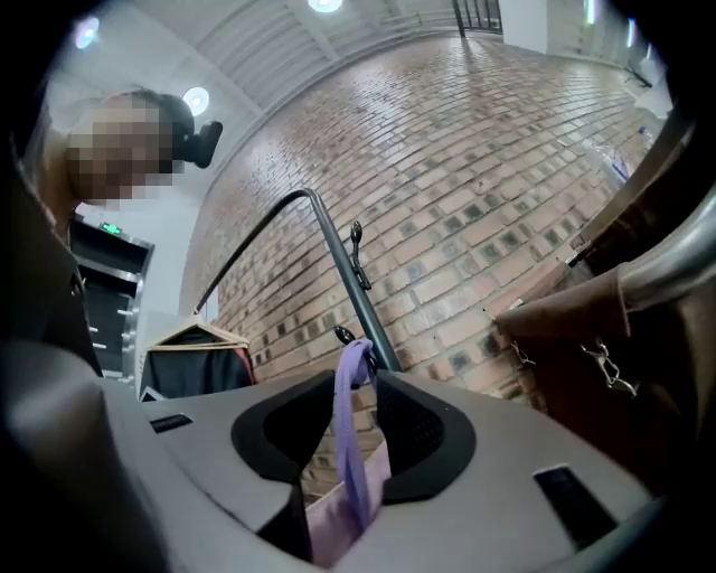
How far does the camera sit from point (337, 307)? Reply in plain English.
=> Roughly 529 mm from the viewpoint.
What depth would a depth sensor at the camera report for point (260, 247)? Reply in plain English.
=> About 834 mm.
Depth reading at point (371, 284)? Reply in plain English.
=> 497 mm.
